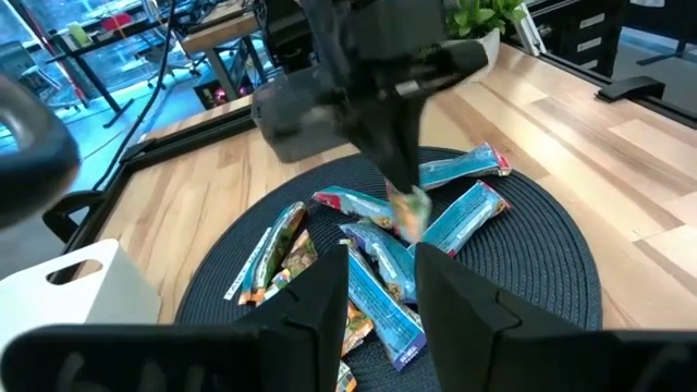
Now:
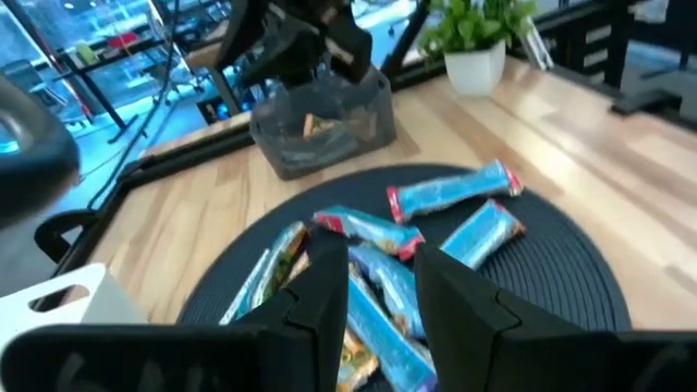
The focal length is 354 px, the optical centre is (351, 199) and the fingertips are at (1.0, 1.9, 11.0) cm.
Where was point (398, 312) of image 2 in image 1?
[392, 281]
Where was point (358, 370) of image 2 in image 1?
[355, 333]
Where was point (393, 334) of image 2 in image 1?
[387, 301]
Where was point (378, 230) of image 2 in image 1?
[374, 208]
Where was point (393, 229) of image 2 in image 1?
[389, 207]
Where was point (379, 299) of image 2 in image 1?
[374, 270]
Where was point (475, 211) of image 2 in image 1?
[465, 191]
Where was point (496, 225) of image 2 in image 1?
[483, 203]
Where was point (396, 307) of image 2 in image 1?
[390, 276]
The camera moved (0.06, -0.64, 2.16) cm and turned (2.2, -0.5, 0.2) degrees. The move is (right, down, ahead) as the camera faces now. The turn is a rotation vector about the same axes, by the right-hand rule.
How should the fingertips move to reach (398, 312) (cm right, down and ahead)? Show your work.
Match in image 1: (392, 281)
Lens distortion: small
Corrected for the turn = (392, 281) rotated by (-2.2, 0.5, -0.2) degrees = (396, 295)
Parallax in y = 295 - 312 = -17 px
Pixels from centre = 295 - 199 = 96 px
Depth = (focal length * move down - pixels from centre * move ahead) / parallax = (354 * (-0.64) - 96 * 2.16) / (-17) = (-226.56 - 207.36) / (-17) = -433.92 / (-17) = 25.5 cm
Right of the camera = (x - centre x) * depth / focal length = (398 - 351) * 25.5 / 354 = 3.4 cm
Down from the camera = (y - centre y) * depth / focal length = (312 - 199) * 25.5 / 354 = 8.1 cm
Offset = (right, down, depth) - fingertips = (3.4, 8.1, 25.5) - (1.0, 1.9, 11.0) = (2.4, 6.2, 14.5) cm
Between the fingers? no
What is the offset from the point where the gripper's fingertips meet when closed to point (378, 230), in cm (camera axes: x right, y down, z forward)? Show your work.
Match in image 1: (374, 208)
Lens distortion: small
Corrected for the turn = (374, 208) rotated by (-2.2, 0.5, -0.2) degrees = (377, 222)
Parallax in y = 222 - 230 = -8 px, too small to triangulate
Depth: about 33.2 cm
Right of the camera = (x - centre x) * depth / focal length = (378 - 351) * 33.2 / 354 = 2.5 cm
Down from the camera = (y - centre y) * depth / focal length = (230 - 199) * 33.2 / 354 = 2.9 cm
Offset = (right, down, depth) - fingertips = (2.5, 2.9, 33.2) - (1.0, 1.9, 11.0) = (1.5, 1.0, 22.2) cm
Between the fingers? no
